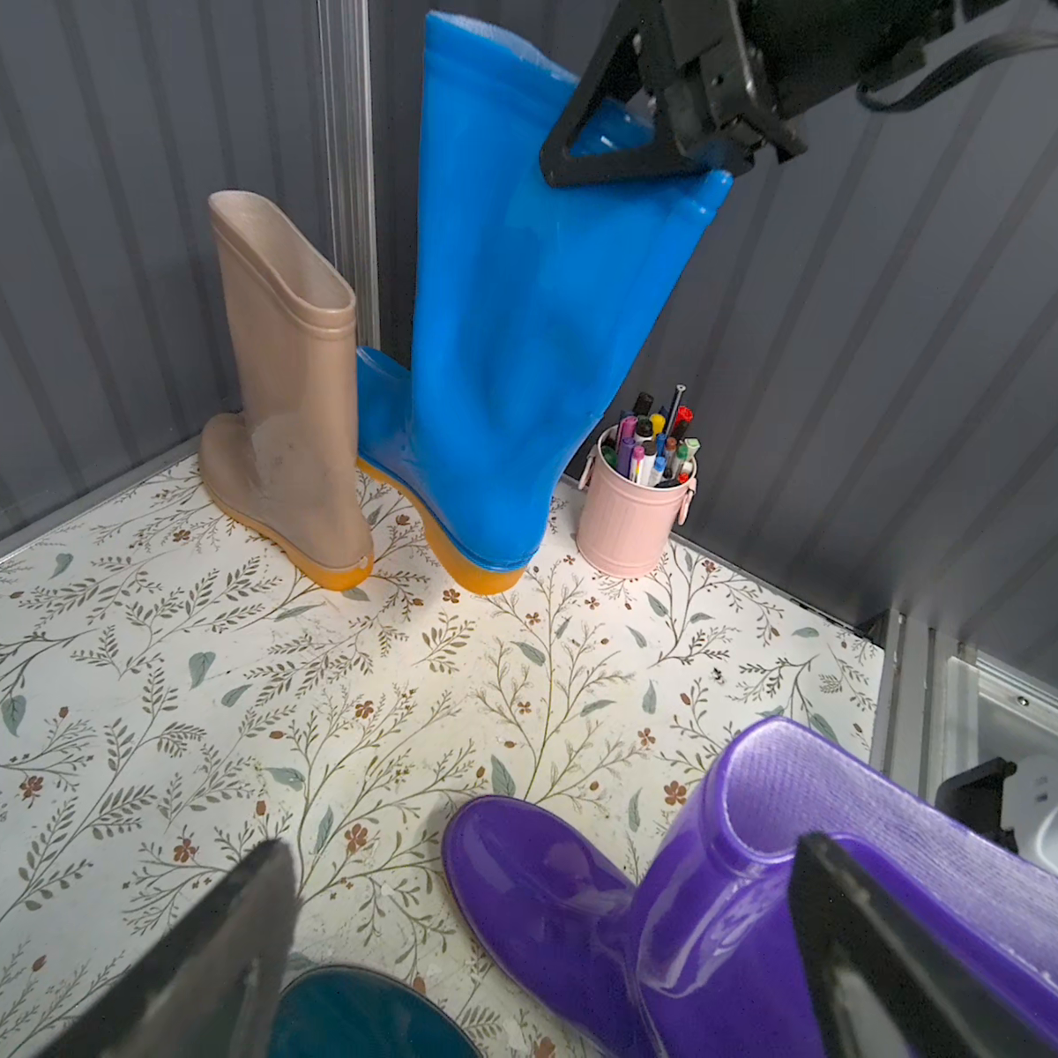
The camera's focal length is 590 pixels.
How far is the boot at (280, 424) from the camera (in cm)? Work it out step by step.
Real span ≈ 27.3 cm
Edges: (264, 198), (290, 559)
Apparent span = √((290 − 264)² + (559 − 198)²) = 362 px
Depth = focal length × real span / apparent span = 590 × 27.3 / 362 = 44.5 cm
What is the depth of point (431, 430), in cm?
36.7
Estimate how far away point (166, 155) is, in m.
0.523
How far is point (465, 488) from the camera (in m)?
0.373
